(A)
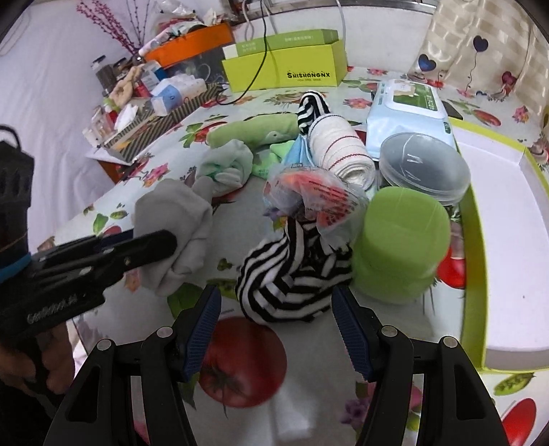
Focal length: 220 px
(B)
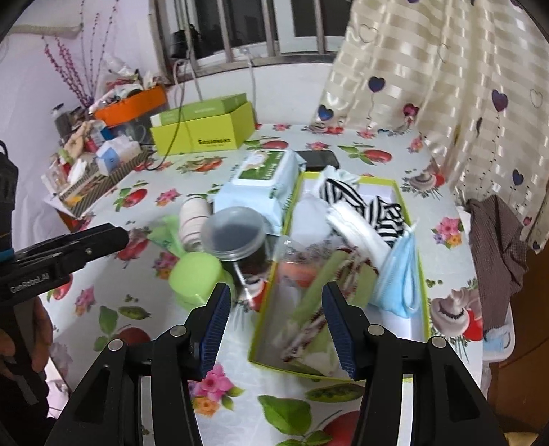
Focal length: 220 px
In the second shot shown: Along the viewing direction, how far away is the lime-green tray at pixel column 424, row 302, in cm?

The camera is 16.4 centimeters from the lime-green tray at pixel column 424, row 302.

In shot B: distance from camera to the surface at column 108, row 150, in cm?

52.4 centimeters.

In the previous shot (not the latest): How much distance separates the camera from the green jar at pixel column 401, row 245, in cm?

That's 9.0 centimeters.

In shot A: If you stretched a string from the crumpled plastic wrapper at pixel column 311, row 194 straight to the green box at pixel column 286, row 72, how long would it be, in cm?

Around 41.7 centimeters, point to point.

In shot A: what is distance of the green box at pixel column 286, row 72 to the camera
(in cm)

Somewhere near 40.1 centimeters.

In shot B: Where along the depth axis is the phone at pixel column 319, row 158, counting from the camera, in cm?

About 42.9 centimeters from the camera.

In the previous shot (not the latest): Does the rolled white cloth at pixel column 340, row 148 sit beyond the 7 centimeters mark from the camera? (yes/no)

yes

